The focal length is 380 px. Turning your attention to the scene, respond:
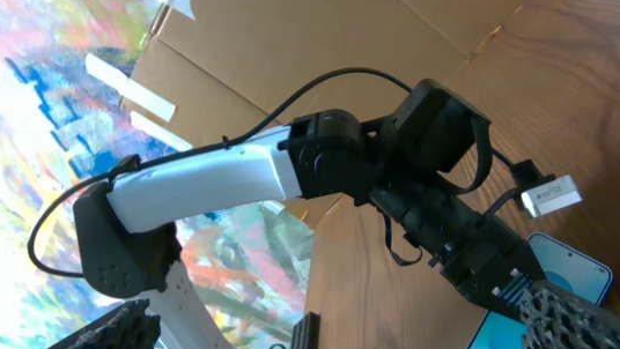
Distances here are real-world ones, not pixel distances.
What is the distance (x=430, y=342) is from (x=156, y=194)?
35.0 cm

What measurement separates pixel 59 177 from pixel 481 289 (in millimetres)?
1174

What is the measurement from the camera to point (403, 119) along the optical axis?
321 mm

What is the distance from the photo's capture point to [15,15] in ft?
2.925

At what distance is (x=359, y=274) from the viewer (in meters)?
0.690

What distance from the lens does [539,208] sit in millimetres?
298

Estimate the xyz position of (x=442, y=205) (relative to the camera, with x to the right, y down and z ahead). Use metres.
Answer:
(0.115, 0.027, 0.322)

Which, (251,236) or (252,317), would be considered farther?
(252,317)

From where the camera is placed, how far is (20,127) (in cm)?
102.6

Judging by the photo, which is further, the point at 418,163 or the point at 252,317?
the point at 252,317

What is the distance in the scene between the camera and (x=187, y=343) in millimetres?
444

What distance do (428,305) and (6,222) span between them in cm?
130.5

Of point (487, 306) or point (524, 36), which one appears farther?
point (524, 36)

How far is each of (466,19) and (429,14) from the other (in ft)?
0.256

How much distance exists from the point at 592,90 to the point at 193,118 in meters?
0.814

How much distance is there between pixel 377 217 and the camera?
2.480 ft

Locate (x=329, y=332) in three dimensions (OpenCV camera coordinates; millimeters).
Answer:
(34, 281, 659)

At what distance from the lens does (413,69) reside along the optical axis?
836 millimetres

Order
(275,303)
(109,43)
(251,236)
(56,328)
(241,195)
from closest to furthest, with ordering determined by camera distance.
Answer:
1. (241,195)
2. (109,43)
3. (251,236)
4. (275,303)
5. (56,328)

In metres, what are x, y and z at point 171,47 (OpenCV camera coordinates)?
(-0.313, -0.288, 0.871)

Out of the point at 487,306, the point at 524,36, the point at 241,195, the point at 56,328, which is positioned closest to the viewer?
the point at 487,306

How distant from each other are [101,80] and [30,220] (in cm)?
55.9

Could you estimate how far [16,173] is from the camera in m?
1.098
